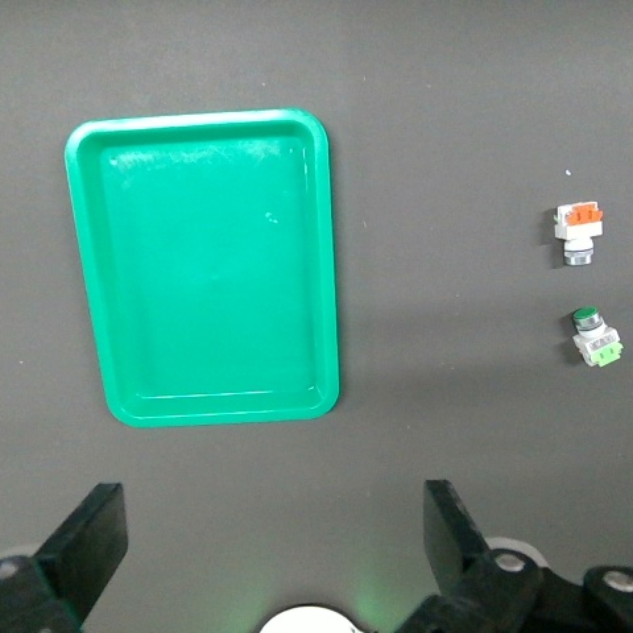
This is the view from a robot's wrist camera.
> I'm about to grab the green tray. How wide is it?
26.5 cm.
